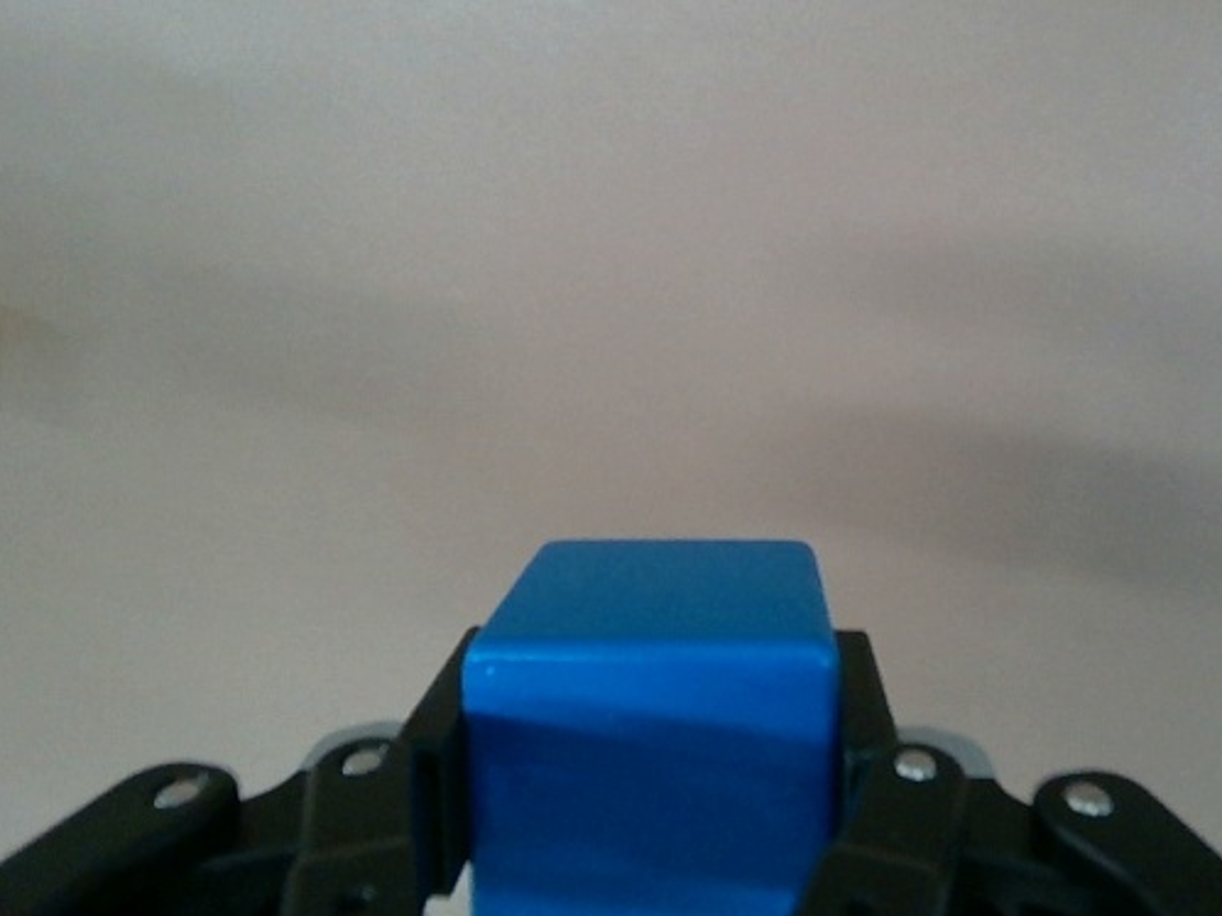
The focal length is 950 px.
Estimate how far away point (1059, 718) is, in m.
0.432
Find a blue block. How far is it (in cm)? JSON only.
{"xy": [650, 682], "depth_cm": 12.5}
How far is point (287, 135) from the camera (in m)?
0.401
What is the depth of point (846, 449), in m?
0.410
